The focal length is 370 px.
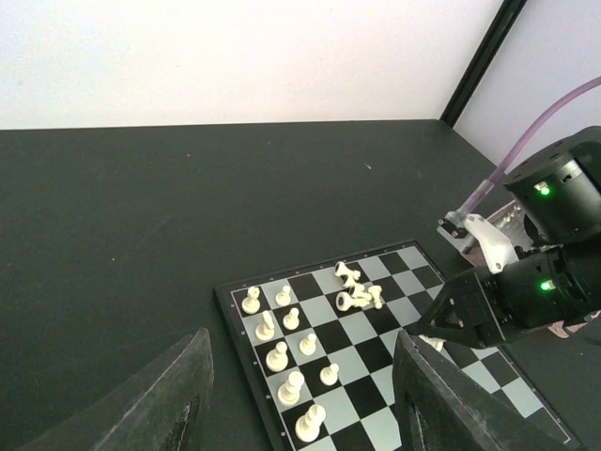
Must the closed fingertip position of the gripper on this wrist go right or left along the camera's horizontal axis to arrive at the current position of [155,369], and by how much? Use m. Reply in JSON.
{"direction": "left", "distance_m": 0.029}

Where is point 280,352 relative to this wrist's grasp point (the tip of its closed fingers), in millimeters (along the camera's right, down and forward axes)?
(-19, 76, 224)

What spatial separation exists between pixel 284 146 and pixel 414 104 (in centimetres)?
38.8

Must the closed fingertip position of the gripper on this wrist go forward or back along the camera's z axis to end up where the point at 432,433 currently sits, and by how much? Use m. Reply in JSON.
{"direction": "back", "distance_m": 0.023}

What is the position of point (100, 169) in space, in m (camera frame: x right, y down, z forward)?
(-0.267, -0.077, 0.483)

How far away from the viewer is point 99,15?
0.475 metres

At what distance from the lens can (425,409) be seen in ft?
0.236

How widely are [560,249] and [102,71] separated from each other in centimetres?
59.6

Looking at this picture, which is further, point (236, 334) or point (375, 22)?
point (375, 22)

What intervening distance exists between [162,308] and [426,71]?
0.712 meters

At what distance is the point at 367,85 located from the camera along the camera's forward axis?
74.2cm

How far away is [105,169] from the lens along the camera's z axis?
0.486 m

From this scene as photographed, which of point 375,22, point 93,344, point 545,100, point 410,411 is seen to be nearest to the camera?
point 410,411

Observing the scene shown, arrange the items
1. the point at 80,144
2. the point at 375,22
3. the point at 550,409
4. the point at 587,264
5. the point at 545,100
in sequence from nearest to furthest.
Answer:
the point at 587,264, the point at 550,409, the point at 80,144, the point at 375,22, the point at 545,100

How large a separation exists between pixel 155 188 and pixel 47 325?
21.1 cm

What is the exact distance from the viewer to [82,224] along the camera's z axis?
0.414 meters

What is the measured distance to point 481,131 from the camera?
83.9cm

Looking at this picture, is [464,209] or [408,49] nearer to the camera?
[464,209]

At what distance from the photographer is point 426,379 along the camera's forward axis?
0.231 ft

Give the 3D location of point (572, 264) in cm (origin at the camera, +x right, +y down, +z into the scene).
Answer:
(20.1, 2.7, 27.0)

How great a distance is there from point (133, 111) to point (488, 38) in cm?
71.9

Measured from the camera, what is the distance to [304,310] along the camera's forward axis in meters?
0.382

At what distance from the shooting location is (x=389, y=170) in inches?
25.36

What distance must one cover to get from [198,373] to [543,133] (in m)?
0.840

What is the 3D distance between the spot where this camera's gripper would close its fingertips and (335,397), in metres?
0.259

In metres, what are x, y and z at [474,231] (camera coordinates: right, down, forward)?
(0.161, 0.003, 0.340)

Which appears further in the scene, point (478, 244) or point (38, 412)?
point (478, 244)
